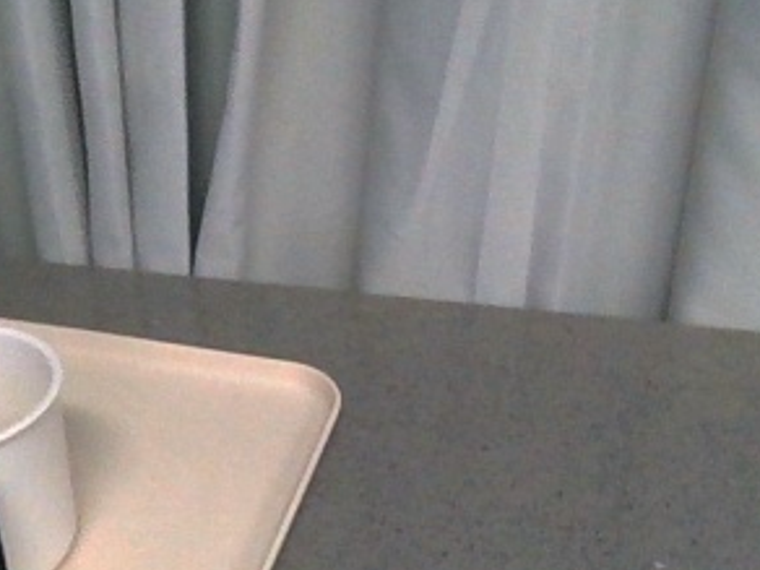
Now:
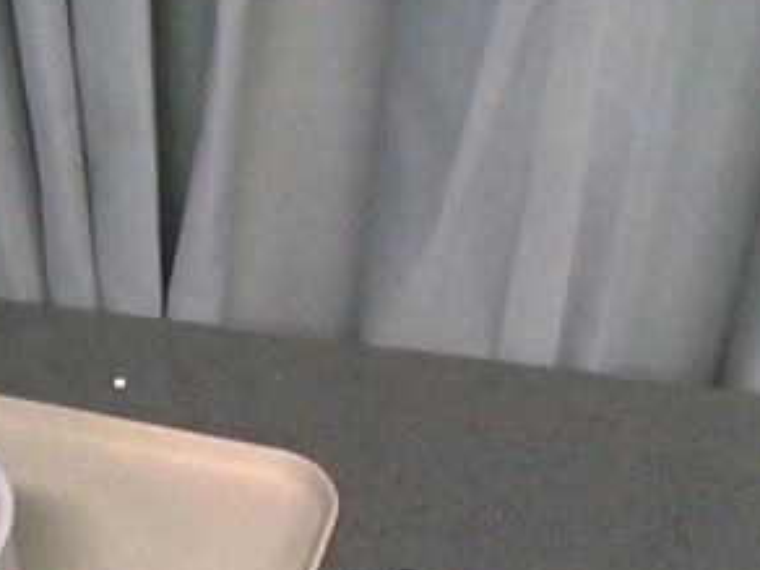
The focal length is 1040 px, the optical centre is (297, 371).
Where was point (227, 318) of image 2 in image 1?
[246, 274]
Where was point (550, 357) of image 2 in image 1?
[519, 300]
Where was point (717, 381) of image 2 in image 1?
[662, 317]
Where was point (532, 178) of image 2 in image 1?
[497, 140]
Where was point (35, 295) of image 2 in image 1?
[81, 258]
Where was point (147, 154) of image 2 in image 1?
[179, 131]
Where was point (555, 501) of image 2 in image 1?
[520, 403]
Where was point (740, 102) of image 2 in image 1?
[666, 77]
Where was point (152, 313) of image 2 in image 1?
[181, 271]
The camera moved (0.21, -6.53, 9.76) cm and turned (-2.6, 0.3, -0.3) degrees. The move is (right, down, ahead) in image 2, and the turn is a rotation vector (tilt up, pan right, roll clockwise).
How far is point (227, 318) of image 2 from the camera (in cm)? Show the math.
Same point in image 1: (246, 274)
Lens distortion: small
With the camera's turn undone = (246, 274) rotated by (2.6, -0.3, 0.3) degrees = (241, 226)
Disparity in y = 226 - 318 = -92 px
Pixels from centre = 226 - 371 = -145 px
Depth = (focal length * move down - pixels from centre * move ahead) / disparity = (1040 * (-6.53) - (-145) * 9.76) / (-92) = (-6791.2 - (-1415.2)) / (-92) = -5376 / (-92) = 58.4 cm
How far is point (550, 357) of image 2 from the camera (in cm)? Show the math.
Same point in image 1: (519, 300)
Lens distortion: small
With the camera's turn undone = (519, 300) rotated by (2.6, -0.3, 0.3) degrees = (515, 254)
Disparity in y = 254 - 357 = -103 px
Pixels from centre = 254 - 371 = -117 px
Depth = (focal length * move down - pixels from centre * move ahead) / disparity = (1040 * (-6.53) - (-117) * 9.76) / (-103) = (-6791.2 - (-1141.92)) / (-103) = -5649.28 / (-103) = 54.8 cm
